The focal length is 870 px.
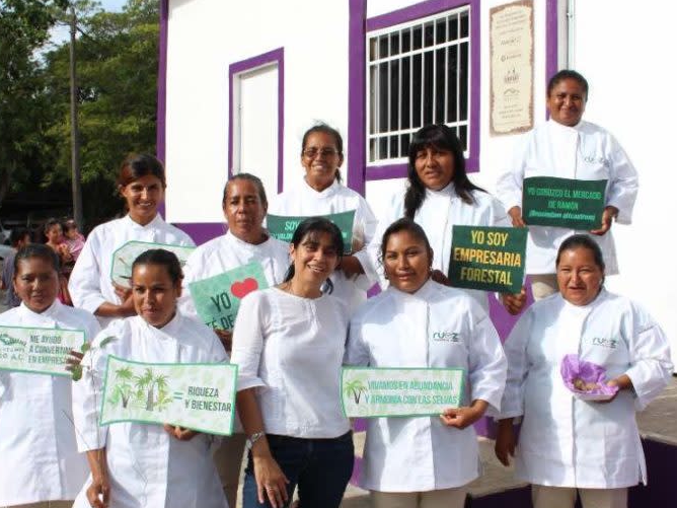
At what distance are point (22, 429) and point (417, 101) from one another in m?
5.01

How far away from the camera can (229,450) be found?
3749 mm

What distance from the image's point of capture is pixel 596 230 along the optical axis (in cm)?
419

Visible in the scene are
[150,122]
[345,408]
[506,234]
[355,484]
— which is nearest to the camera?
[345,408]

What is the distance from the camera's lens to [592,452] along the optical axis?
10.6 feet

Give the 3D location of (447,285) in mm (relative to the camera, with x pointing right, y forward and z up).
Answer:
(447, 3598, -129)

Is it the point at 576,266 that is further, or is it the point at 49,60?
the point at 49,60

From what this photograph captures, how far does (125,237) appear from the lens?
401 centimetres

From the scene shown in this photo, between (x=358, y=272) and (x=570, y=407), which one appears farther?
(x=358, y=272)

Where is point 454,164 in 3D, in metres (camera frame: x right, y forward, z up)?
(0.50, 3.75, 0.38)

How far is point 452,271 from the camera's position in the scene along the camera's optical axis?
3.59 meters

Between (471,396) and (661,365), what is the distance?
726 mm

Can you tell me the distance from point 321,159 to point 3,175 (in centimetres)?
1646

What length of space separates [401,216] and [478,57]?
131 inches

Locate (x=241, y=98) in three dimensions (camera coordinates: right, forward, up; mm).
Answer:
(-1140, 10295, 1826)

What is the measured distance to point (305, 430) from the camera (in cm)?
300

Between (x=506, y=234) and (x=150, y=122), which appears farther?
(x=150, y=122)

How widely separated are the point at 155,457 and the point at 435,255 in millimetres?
1502

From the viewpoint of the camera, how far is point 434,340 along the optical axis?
3072 millimetres

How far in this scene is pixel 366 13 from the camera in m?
8.10

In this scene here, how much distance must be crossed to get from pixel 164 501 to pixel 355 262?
1.37m

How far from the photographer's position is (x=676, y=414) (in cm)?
462

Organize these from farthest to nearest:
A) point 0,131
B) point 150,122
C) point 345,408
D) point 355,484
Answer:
point 150,122, point 0,131, point 355,484, point 345,408
